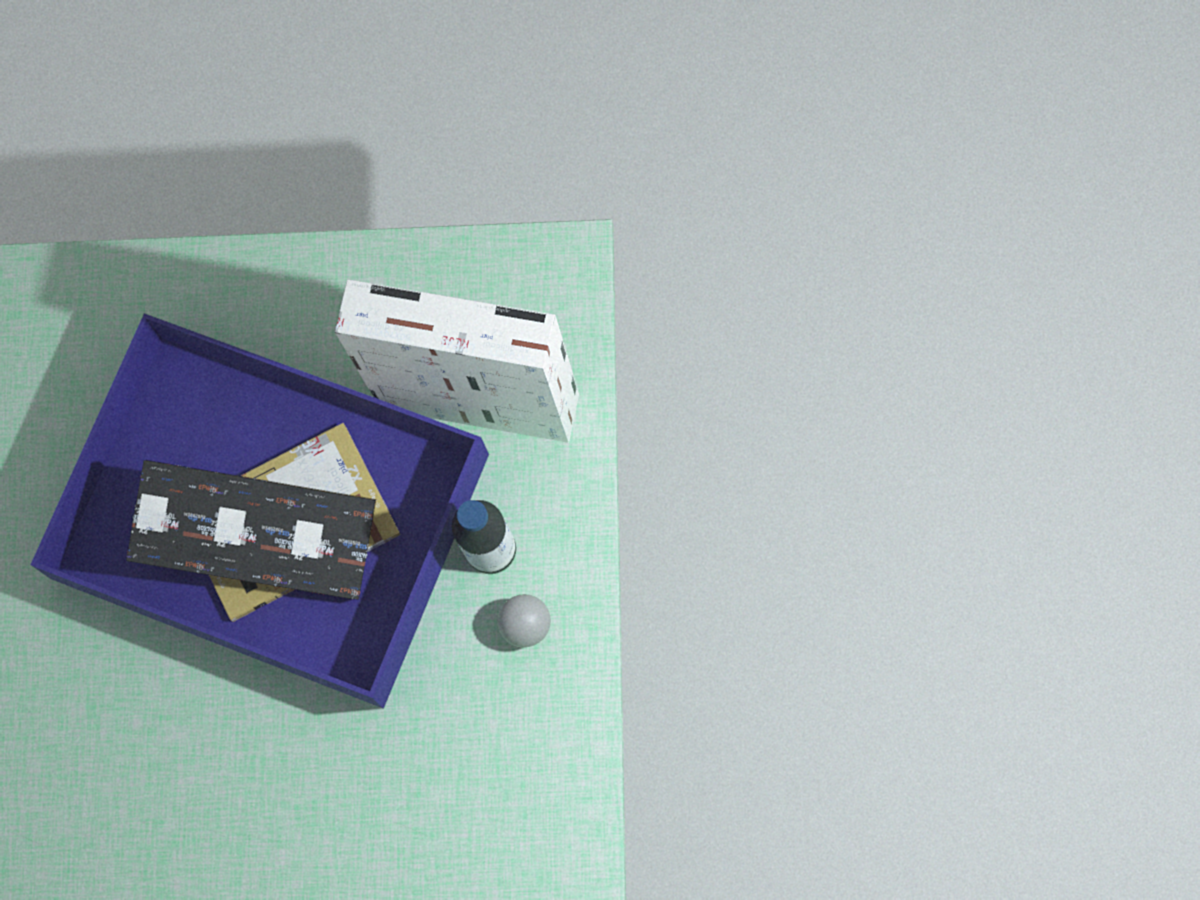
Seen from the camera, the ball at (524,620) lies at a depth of 8.6 feet.
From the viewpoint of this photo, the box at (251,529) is 8.8 feet away.
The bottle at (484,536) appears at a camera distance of 8.5 feet.
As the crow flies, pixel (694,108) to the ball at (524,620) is 3.7 feet.
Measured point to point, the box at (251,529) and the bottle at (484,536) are 0.9 feet apart.
